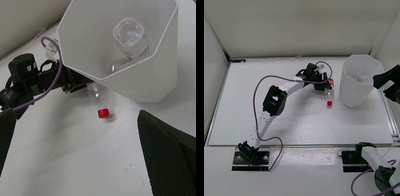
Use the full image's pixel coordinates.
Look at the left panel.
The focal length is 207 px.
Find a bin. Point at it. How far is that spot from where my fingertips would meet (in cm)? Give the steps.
Where the fingertips would meet: at (75, 113), depth ~ 14.9 cm
Bin: at (152, 81), depth ~ 39.2 cm
Forward = object depth - fingertip depth = 39.2 - 14.9 = 24.3 cm
Right of the fingertips ~ 13.7 cm
Down from the fingertips ~ -3.2 cm
Straight-line distance = sqrt(forward**2 + right**2 + down**2) = sqrt(24.3**2 + 13.7**2 + (-3.2)**2) = 28.1 cm
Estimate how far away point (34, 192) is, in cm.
66.7
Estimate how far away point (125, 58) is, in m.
0.578
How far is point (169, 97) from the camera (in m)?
0.543
